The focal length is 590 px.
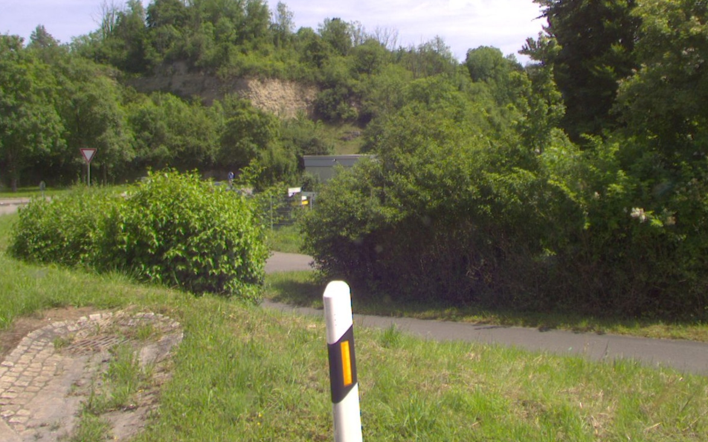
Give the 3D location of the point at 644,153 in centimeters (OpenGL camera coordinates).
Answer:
(597, 135, -1229)

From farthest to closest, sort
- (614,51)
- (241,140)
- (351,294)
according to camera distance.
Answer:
(241,140), (614,51), (351,294)

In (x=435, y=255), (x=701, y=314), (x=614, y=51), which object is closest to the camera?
(x=701, y=314)

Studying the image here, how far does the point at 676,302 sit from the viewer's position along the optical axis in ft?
35.7

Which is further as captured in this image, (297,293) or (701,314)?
(297,293)

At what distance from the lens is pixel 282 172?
3200 centimetres

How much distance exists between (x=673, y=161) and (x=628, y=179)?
7.20 feet

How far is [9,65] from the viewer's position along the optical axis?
156 feet

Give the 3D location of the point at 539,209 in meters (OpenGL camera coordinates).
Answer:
(3.65, 0.22, -11.83)

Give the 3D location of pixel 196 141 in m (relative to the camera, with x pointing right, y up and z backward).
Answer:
(-19.33, 9.33, -71.72)

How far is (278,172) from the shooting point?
1256 inches

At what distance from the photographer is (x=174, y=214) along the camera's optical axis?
8.14 m

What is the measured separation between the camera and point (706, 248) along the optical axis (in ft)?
33.7

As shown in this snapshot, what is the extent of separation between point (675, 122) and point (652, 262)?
364cm

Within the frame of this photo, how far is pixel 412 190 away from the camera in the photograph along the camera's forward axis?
13.4 metres

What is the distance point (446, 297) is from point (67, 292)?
8674 millimetres

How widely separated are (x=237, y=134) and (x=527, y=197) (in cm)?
5672

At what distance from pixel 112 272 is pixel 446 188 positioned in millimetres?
7263

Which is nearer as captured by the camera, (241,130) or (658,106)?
(658,106)

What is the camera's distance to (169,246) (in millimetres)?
8042

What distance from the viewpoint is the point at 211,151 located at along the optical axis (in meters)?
73.2

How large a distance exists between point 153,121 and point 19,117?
1025 inches

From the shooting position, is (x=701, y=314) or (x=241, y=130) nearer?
(x=701, y=314)
